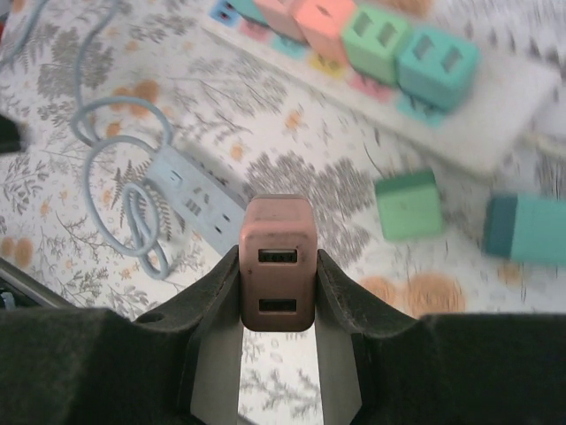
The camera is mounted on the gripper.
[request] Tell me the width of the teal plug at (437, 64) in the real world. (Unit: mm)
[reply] Approx. 47 mm.
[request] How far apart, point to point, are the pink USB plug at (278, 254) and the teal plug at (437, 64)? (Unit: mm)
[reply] Approx. 155 mm.
